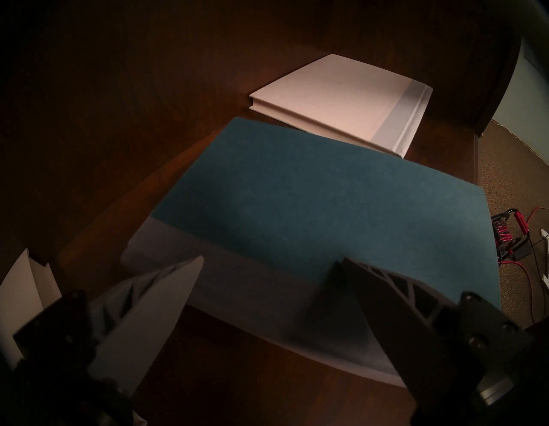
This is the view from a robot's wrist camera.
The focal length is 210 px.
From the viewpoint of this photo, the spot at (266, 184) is 14.6 cm away.
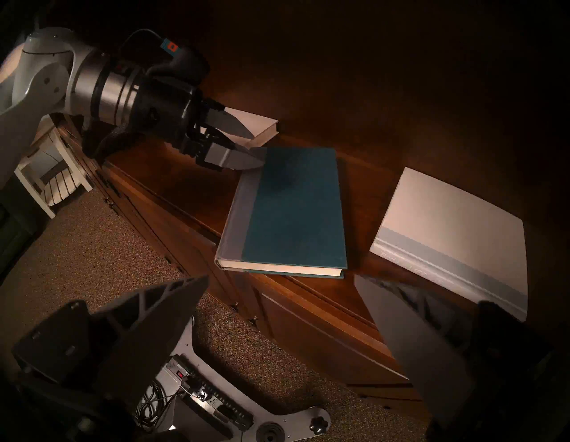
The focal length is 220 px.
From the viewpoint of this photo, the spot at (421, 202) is 32.2 cm away.
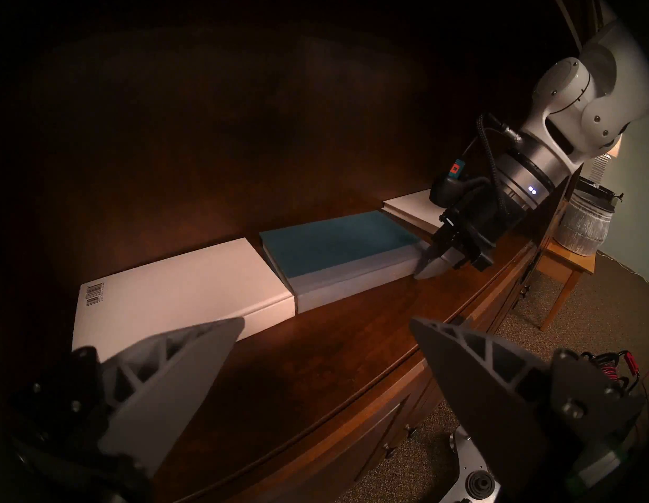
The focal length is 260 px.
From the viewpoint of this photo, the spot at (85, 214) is 25.5 cm away.
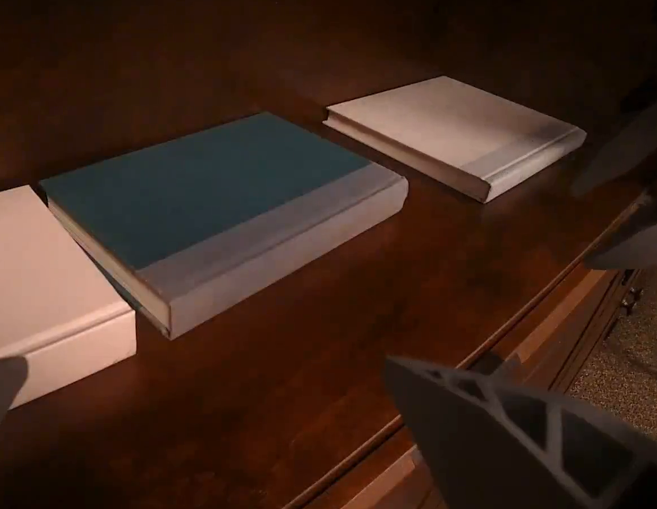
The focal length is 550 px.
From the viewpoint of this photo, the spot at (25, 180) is 36.5 cm away.
